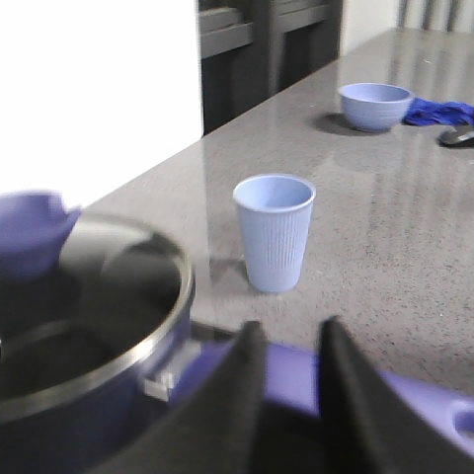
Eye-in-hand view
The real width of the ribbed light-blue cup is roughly 6.9 cm.
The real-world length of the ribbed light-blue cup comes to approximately 12.7 cm.
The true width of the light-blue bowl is 13.5 cm.
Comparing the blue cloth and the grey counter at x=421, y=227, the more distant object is the blue cloth.
